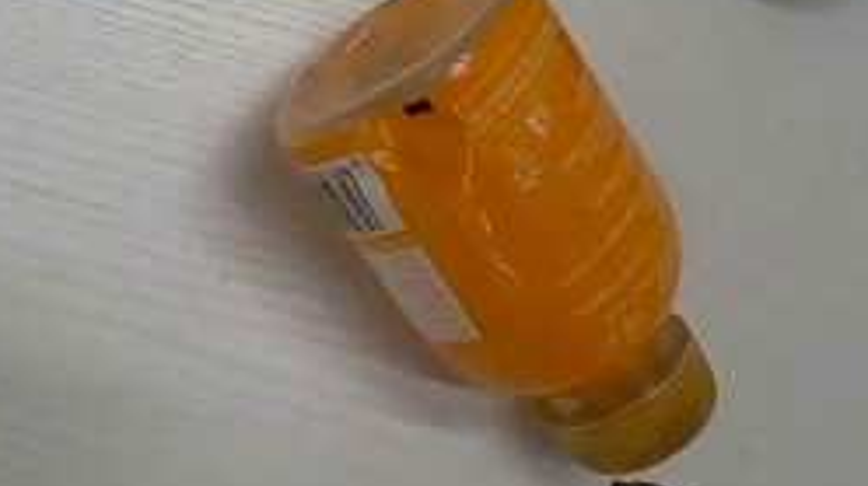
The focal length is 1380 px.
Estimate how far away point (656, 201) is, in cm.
29.4
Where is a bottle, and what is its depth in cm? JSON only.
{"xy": [456, 134], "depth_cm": 26.7}
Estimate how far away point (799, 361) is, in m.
0.366
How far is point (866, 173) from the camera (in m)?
0.369
